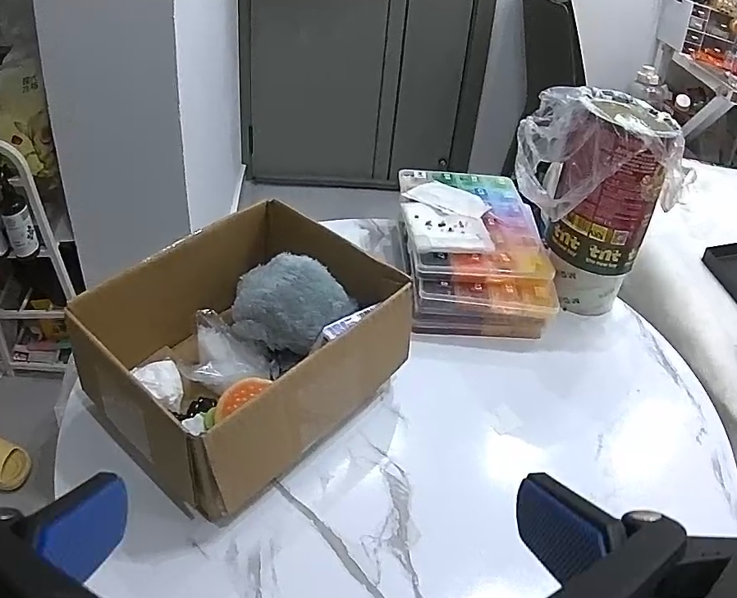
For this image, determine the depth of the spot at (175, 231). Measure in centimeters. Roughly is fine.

Estimated at 116 cm.

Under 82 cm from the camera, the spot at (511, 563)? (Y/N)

Y

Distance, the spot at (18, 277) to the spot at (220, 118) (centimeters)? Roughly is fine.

The distance is about 66 cm.

